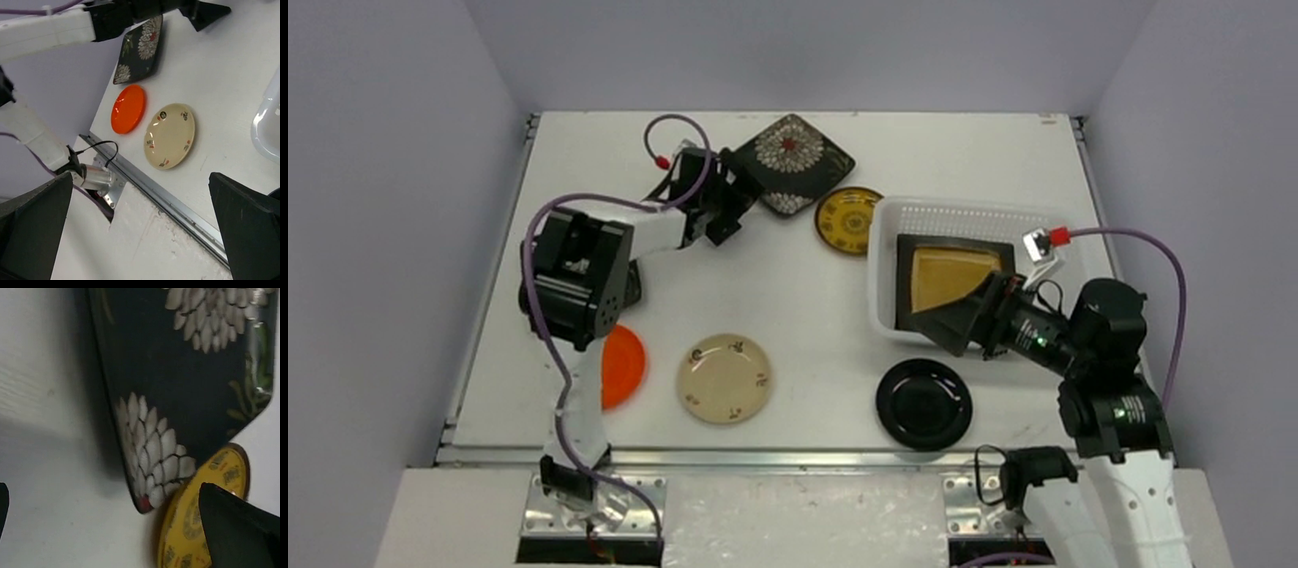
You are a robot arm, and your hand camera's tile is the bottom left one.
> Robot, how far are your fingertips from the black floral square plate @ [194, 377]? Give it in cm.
Distance is 11.7 centimetres.
